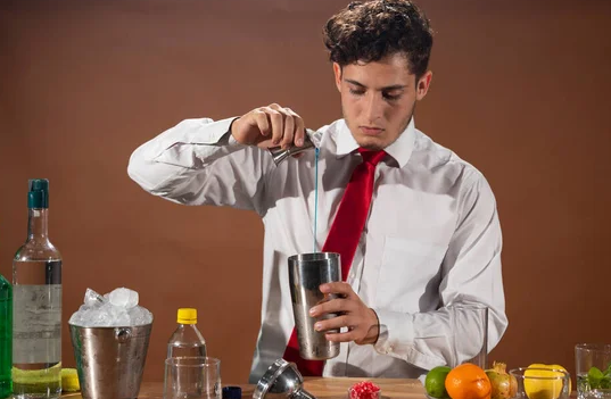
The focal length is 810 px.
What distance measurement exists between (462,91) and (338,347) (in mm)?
1474

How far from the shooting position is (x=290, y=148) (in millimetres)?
2106

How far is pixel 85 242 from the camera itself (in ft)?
10.0

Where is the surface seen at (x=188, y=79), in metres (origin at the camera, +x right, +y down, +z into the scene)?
(-0.44, -0.45, 3.04)

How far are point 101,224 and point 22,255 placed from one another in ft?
4.38

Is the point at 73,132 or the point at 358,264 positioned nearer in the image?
the point at 358,264

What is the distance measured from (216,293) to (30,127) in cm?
95

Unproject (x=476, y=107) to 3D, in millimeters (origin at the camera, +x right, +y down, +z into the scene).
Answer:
(625, -337, 2982)

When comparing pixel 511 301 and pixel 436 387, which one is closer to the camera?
pixel 436 387

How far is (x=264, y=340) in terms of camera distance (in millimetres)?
2634

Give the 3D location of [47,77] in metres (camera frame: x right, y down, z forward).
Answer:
(-0.98, -0.46, 3.07)

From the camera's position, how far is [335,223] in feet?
8.56

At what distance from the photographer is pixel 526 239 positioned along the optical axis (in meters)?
2.98

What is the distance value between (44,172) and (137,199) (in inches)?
14.5

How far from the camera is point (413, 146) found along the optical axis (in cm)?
273

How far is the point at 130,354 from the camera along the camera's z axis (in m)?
1.71

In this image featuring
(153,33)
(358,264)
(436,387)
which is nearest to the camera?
(436,387)

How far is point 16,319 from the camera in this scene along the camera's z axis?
1.72 m

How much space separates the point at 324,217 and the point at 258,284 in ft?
1.75

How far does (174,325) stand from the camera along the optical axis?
3034mm

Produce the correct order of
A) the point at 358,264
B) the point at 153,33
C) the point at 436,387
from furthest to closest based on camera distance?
1. the point at 153,33
2. the point at 358,264
3. the point at 436,387

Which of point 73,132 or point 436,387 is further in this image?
point 73,132

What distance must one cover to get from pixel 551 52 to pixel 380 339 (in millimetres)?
1382
